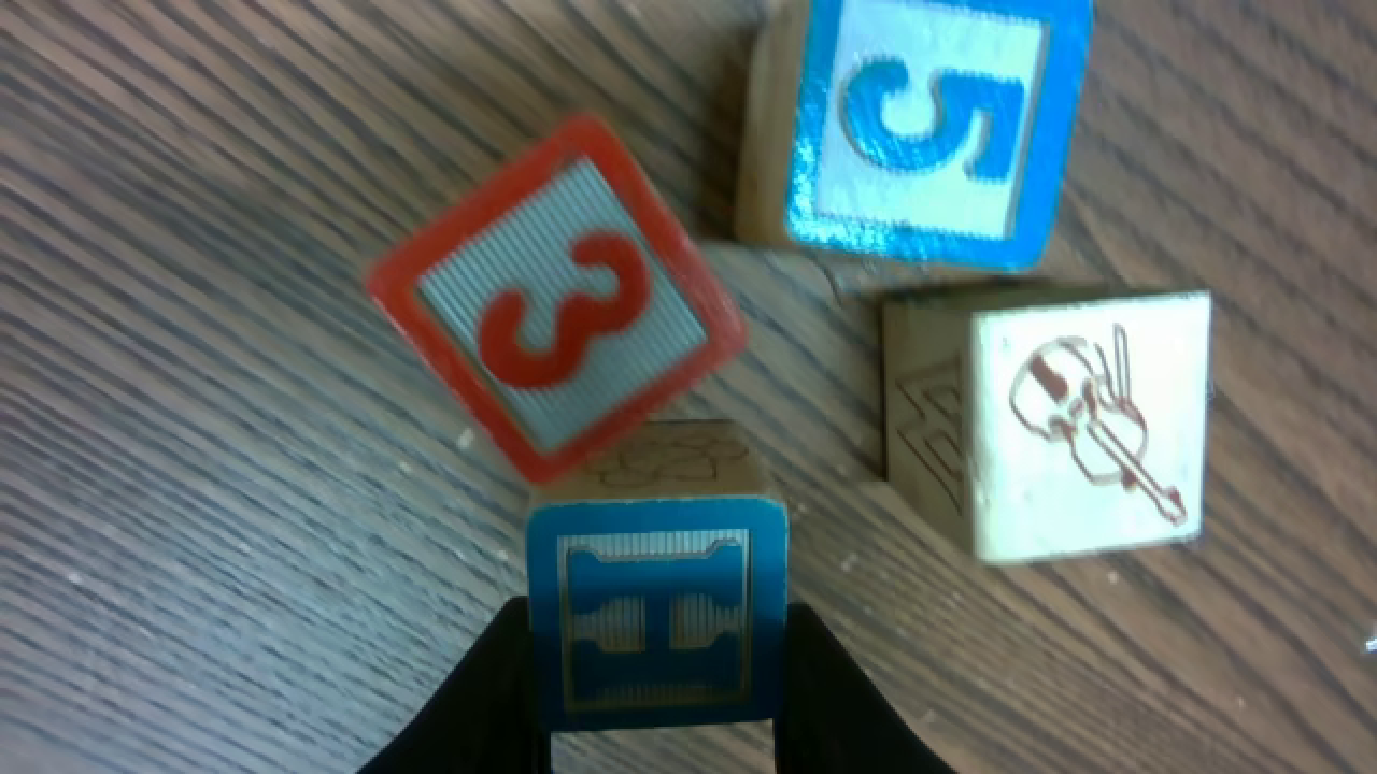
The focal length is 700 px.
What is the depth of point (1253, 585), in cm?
12.7
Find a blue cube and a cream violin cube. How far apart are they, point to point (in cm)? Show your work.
Blue cube: pixel (657, 534), depth: about 7.8 cm
Cream violin cube: pixel (1044, 379), depth: about 8.0 cm
Offset in the image plane: about 4.8 cm
Depth offset = 8.0 - 7.8 = 0.2 cm
Distance = sqrt(offset in the image plane^2 + depth offset^2) = sqrt(4.8^2 + 0.2^2) = 4.8 cm
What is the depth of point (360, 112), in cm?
9.4
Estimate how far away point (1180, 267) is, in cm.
11.2
